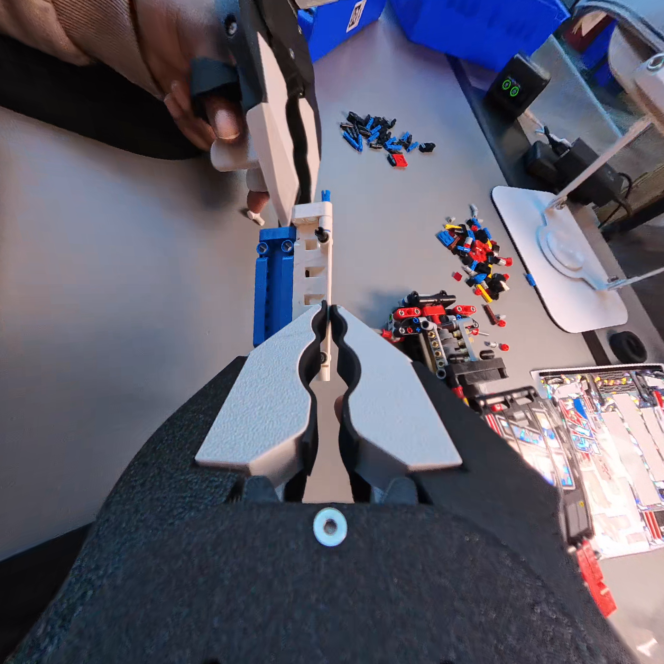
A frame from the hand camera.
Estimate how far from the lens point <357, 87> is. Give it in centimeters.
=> Roughly 38.0 centimeters
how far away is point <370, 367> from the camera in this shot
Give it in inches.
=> Roughly 3.6 inches
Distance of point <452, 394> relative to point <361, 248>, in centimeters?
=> Roughly 22.2 centimeters
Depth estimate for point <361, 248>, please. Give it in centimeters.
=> Roughly 27.9 centimeters
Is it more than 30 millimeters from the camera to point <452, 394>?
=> Yes
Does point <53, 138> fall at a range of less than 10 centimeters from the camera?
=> No
